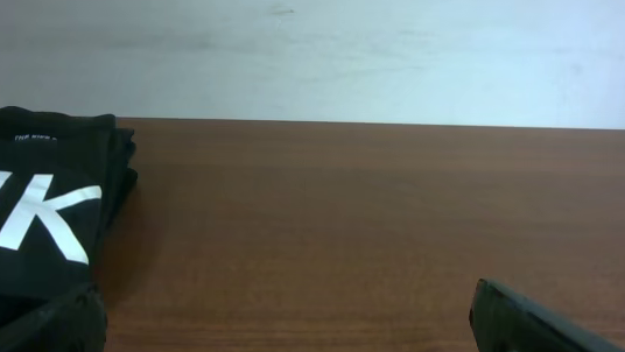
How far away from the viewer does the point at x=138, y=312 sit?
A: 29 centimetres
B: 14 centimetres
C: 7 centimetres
A
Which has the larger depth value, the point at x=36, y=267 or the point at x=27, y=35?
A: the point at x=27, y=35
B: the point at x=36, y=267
A
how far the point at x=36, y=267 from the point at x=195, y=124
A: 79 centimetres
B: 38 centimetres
B
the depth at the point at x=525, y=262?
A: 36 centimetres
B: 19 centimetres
A
